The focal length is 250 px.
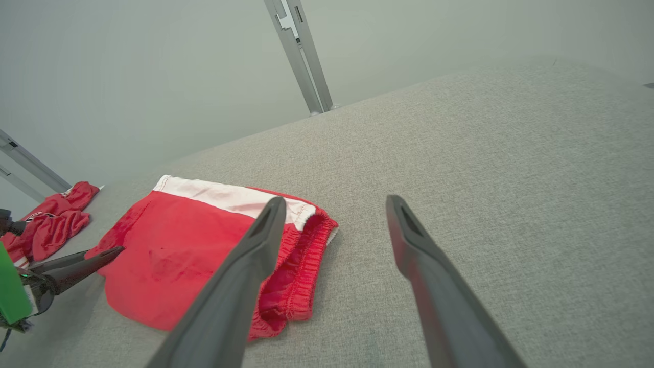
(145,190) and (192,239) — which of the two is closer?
(192,239)

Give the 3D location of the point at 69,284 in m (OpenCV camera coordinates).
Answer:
(-0.280, 0.111, 0.261)

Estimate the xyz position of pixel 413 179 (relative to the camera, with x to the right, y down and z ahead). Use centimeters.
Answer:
(9.1, -0.4, 26.3)

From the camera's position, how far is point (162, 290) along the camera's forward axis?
226 millimetres

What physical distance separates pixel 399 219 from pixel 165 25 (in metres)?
0.770

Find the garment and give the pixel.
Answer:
(194, 246)

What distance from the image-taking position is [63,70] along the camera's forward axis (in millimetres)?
650

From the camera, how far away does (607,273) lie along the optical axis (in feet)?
0.517

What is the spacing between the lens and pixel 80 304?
28.8cm

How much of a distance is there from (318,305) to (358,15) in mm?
644

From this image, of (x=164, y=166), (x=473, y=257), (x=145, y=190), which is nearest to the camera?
(x=473, y=257)

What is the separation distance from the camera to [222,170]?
0.398m

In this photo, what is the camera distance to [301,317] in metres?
0.191

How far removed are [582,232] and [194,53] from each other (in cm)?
79.8

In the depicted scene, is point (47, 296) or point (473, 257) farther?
point (47, 296)

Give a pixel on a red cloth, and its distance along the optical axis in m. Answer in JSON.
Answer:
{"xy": [51, 219], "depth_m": 0.419}

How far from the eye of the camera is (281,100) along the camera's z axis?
732mm

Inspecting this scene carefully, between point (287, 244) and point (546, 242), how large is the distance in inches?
7.76

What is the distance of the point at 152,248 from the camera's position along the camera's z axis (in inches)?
10.49
